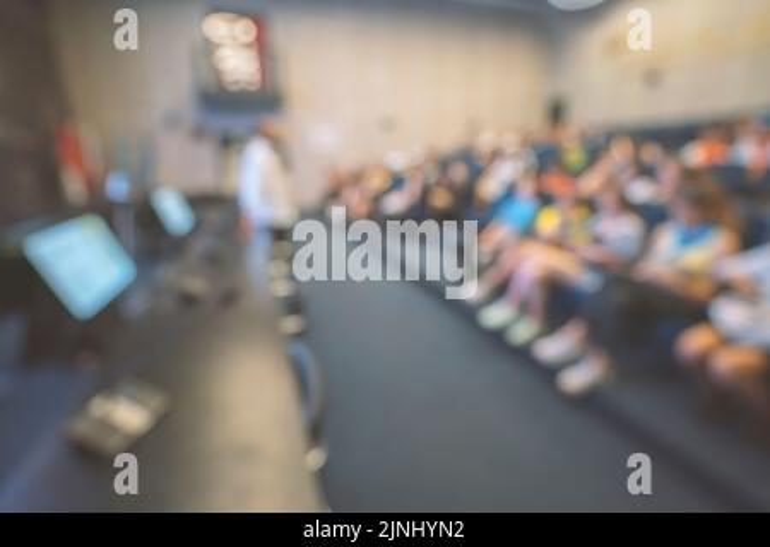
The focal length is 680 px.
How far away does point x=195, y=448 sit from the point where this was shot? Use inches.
98.4 inches

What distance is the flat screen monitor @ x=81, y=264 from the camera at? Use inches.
123.7 inches

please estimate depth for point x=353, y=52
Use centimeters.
374.0 centimeters

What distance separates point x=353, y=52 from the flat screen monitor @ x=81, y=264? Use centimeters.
180.4 centimeters

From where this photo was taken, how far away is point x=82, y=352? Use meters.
3.058 meters

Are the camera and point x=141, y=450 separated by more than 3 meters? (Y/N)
N

